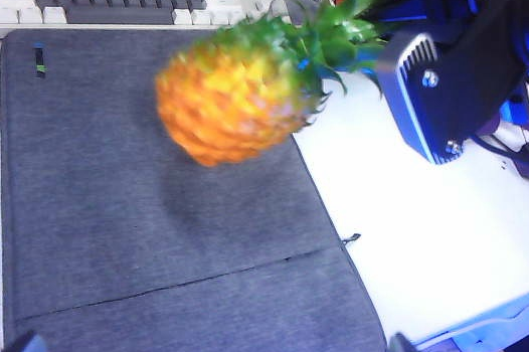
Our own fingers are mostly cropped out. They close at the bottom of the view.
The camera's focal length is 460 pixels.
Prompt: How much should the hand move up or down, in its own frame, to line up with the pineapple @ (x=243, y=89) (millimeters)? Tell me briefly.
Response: Go 29 millimetres down.

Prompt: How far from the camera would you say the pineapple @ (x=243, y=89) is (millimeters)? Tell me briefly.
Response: 304 millimetres from the camera.

